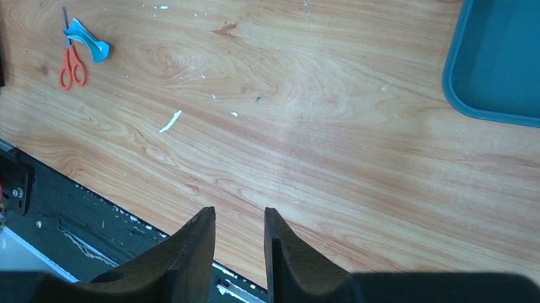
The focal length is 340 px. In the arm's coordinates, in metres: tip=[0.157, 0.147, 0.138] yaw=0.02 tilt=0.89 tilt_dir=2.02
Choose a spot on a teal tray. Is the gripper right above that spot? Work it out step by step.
Teal tray: at (515, 64)
Going straight down, the gripper lands at: (319, 184)
Offset right in the picture ≈ 0.120 m
Offset up in the picture ≈ 0.078 m
Picture right, in the arm's axes = (cos(yaw), sin(yaw)) = (cos(0.02), sin(0.02)) = (1.000, 0.020)
Picture up, in the arm's axes = (-sin(yaw), cos(yaw)) = (-0.020, 1.000)
Move = offset right * picture right + offset up * picture up = 0.120 * (1.000, 0.020) + 0.078 * (-0.020, 1.000) = (0.118, 0.080) m
Goal = tip + move = (0.157, 0.147) + (0.118, 0.080) = (0.275, 0.227) m
Length of the move = sqrt(0.118^2 + 0.080^2) = 0.143 m
Lined up (within 0.02 m)? 0.143 >= 0.02, so no
